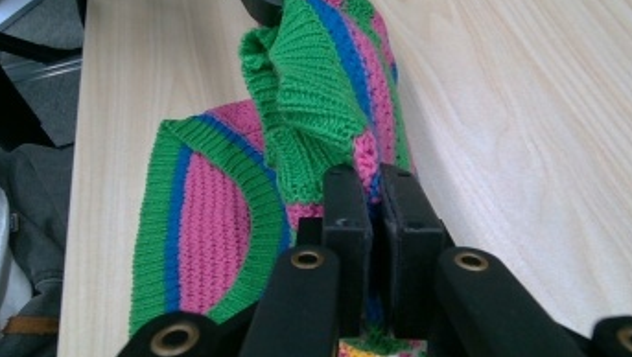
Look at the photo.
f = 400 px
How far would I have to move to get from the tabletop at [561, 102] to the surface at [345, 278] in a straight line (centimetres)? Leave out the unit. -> 21.0
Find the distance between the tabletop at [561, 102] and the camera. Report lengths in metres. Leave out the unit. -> 0.223
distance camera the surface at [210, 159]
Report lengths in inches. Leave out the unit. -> 8.6
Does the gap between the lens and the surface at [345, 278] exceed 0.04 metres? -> yes
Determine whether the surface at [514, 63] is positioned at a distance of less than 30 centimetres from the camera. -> yes
